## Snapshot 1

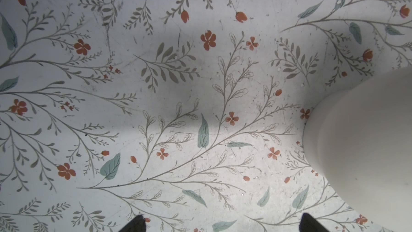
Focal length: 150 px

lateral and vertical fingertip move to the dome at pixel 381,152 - 97 millimeters right, then 37 millimeters up
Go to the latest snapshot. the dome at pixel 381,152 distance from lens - 93 millimeters
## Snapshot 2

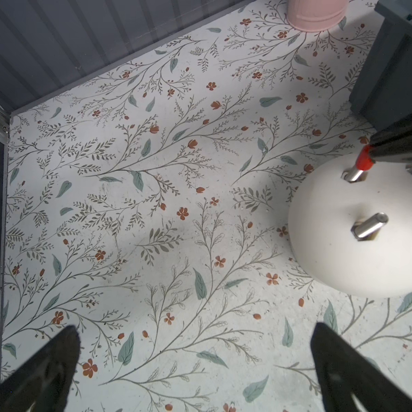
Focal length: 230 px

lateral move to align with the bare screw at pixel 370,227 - 120 millimeters right
